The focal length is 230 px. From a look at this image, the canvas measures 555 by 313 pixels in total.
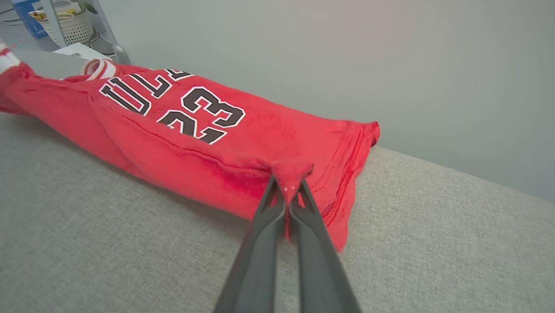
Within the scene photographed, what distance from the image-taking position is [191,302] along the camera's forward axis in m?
0.157

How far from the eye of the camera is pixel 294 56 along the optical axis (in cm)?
44.0

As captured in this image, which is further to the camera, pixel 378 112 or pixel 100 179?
pixel 378 112

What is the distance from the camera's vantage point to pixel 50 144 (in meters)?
0.243

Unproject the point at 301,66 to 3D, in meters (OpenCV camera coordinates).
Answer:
(0.047, -0.175, 0.449)

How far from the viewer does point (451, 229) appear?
0.211 m

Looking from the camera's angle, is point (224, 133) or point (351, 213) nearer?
point (351, 213)

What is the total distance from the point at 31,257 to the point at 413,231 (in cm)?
31.7

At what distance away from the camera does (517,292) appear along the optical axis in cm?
17.6

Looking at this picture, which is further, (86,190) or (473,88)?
(473,88)

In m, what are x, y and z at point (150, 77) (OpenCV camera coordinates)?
(-0.158, -0.098, 0.284)

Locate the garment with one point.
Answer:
(176,129)

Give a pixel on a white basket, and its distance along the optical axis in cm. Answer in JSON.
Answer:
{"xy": [70, 28], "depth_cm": 116.5}

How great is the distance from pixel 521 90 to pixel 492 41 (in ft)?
0.301

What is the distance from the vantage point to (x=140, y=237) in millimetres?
184

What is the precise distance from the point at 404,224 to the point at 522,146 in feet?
1.149

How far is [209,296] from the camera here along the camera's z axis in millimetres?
160

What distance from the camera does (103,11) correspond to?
23.44 inches

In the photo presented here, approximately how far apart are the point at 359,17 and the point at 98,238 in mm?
424
